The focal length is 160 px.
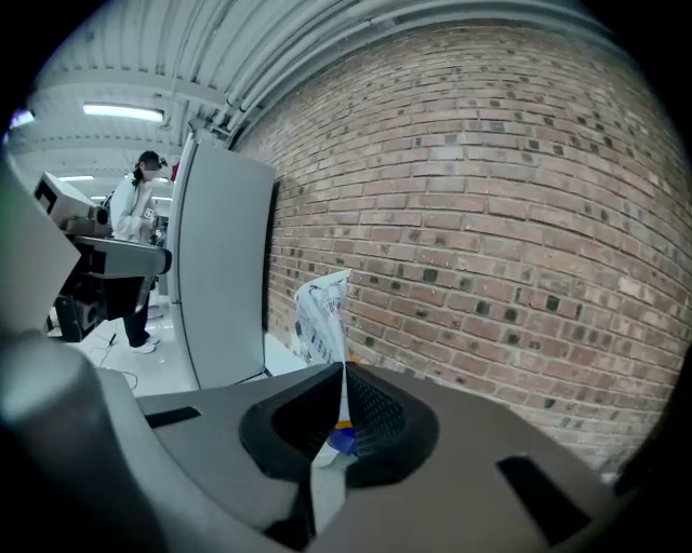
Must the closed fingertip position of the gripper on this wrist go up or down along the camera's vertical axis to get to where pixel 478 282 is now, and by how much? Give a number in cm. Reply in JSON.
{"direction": "up", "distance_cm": 5.4}

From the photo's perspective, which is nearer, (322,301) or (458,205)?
(322,301)

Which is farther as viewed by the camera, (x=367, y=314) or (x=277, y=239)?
(x=277, y=239)

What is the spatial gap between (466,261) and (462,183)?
242 millimetres

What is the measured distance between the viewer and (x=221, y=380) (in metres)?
0.84

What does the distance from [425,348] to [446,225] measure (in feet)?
1.30

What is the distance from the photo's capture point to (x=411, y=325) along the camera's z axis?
517 millimetres

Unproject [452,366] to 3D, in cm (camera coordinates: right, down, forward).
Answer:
(34.0, 27.0, 43.5)

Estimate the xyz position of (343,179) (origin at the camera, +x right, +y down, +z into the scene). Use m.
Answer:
(-0.013, -0.452, 0.647)

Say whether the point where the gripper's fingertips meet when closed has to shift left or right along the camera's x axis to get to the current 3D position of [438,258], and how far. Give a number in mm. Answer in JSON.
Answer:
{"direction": "right", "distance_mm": 287}

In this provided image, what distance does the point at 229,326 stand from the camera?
0.87m

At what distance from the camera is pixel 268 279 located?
1078 mm

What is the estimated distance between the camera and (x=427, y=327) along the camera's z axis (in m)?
0.48

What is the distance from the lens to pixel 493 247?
0.36 meters

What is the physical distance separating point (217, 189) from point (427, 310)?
109.6 cm

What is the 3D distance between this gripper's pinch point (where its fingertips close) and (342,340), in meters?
0.02

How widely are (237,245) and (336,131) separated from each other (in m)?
0.82

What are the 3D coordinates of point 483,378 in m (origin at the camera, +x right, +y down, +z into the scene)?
(0.426, 0.298, 0.371)

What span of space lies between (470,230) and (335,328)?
1.607ft

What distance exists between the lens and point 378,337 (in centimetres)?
59.4

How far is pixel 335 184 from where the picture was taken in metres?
0.67

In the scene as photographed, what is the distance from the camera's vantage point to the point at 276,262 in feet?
3.30

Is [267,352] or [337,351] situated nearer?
[337,351]

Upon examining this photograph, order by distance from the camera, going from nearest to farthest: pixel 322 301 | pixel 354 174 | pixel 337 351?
pixel 337 351 → pixel 322 301 → pixel 354 174

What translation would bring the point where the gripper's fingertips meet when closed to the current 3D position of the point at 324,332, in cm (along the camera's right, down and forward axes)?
(-1.0, -1.4, 2.0)

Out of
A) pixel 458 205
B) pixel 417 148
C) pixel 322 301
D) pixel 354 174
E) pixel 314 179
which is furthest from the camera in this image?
pixel 314 179

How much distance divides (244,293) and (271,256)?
0.977ft
